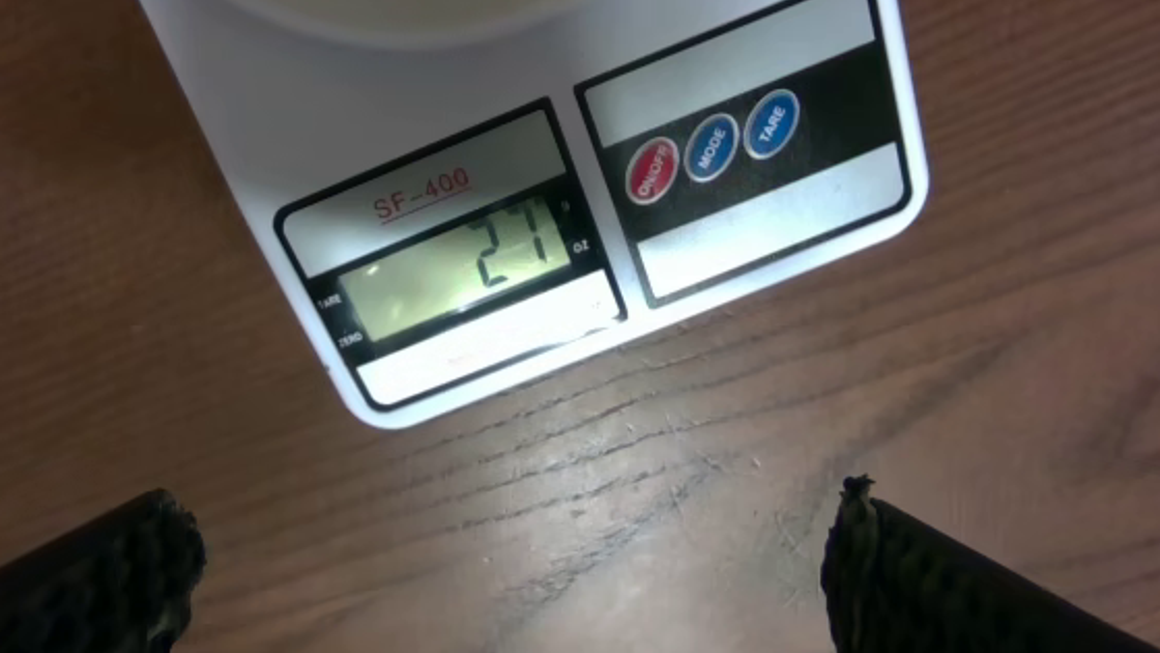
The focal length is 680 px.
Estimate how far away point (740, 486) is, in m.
0.19
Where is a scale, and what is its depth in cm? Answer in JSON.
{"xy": [533, 183], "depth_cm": 15.2}
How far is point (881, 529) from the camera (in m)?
0.09
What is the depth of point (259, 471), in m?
0.19
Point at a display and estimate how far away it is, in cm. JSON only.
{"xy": [504, 249], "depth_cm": 15.7}
